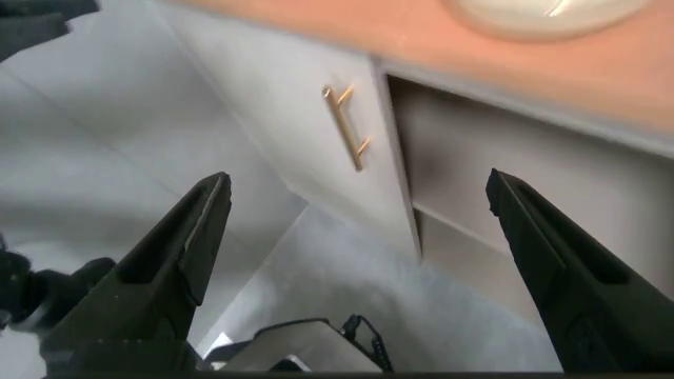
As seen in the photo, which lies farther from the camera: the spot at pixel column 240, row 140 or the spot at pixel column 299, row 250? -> spot at pixel column 299, row 250
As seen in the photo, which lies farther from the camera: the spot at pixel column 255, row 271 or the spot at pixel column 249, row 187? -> spot at pixel column 255, row 271
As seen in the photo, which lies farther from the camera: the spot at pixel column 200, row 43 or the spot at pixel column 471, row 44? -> spot at pixel column 200, row 43
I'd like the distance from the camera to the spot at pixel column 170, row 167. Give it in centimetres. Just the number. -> 71
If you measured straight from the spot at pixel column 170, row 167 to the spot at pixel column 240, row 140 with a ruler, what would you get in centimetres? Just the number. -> 17
